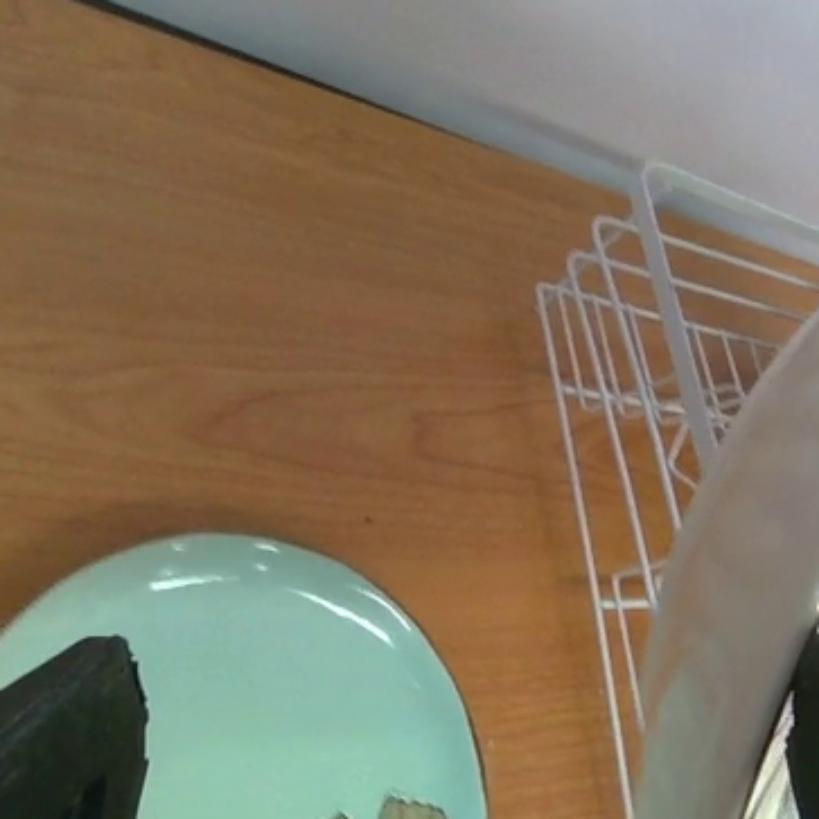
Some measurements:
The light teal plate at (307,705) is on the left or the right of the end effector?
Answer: Pretty sure it's left.
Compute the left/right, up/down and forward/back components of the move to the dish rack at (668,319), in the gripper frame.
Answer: It's 3.6 inches right, 2.8 inches down and 11.5 inches forward.
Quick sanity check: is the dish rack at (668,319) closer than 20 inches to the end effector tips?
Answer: Yes
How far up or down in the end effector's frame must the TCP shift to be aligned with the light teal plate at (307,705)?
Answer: It's 6.9 inches down.
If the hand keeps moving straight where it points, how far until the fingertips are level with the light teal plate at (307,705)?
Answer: I'd say 6.6 inches.
